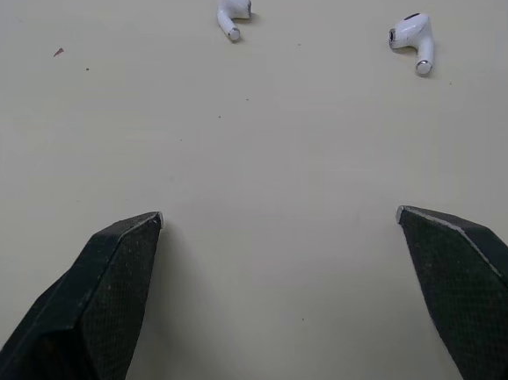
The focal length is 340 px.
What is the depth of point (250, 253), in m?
0.101
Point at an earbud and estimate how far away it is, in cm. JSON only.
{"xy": [413, 32], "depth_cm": 14.0}
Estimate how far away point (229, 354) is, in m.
0.088
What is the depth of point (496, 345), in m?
0.062
